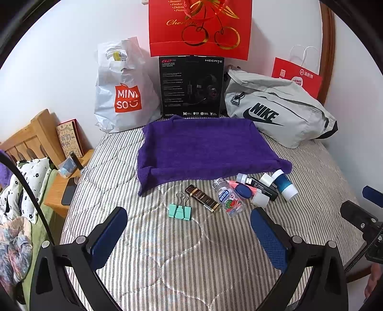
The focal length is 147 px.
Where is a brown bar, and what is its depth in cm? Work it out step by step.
Location: (202, 197)
Opposite edges: (187, 186), (217, 209)
Apparent size = sqrt((217 - 187)^2 + (209 - 186)^2) = 38 px
Physical size ≈ 7.6 cm
Distance from the camera = focal length * physical size / apparent size = 147 * 7.6 / 38 = 29.4 cm
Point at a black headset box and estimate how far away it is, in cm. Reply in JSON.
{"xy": [191, 86], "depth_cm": 43.1}
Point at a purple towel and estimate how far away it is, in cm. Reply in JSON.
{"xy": [205, 148], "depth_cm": 39.1}
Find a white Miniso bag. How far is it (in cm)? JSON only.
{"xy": [119, 90], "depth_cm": 35.4}
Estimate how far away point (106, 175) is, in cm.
33.8
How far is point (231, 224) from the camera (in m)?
0.249
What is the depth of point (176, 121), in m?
0.438
